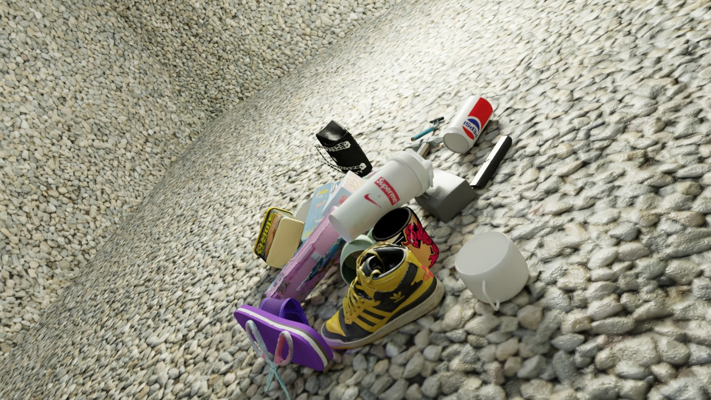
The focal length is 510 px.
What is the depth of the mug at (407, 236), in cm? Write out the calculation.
Edge pixels: (374, 225), (437, 258)
Actual size parallel to the image plane ≈ 13.0 cm
Apparent size = √((437 - 374)² + (258 - 225)²) = 71 px
Distance from the camera = focal length · actual size / apparent size = 510 · 13.0 / 71 = 93.4 cm
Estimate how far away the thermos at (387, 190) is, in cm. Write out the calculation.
Edge pixels: (340, 237), (429, 160)
Actual size parallel to the image plane ≈ 22.7 cm
Apparent size = √((429 - 340)² + (237 - 160)²) = 118 px
Distance from the camera = focal length · actual size / apparent size = 510 · 22.7 / 118 = 98.1 cm
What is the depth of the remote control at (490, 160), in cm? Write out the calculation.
Edge pixels: (509, 136), (475, 188)
Actual size parallel to the image plane ≈ 12.5 cm
Apparent size = √((509 - 475)² + (188 - 136)²) = 62 px
Distance from the camera = focal length · actual size / apparent size = 510 · 12.5 / 62 = 102.8 cm
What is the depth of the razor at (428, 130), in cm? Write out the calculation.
Edge pixels: (414, 141), (441, 116)
Actual size parallel to the image plane ≈ 9.2 cm
Apparent size = √((441 - 414)² + (141 - 116)²) = 37 px
Distance from the camera = focal length · actual size / apparent size = 510 · 9.2 / 37 = 126.8 cm
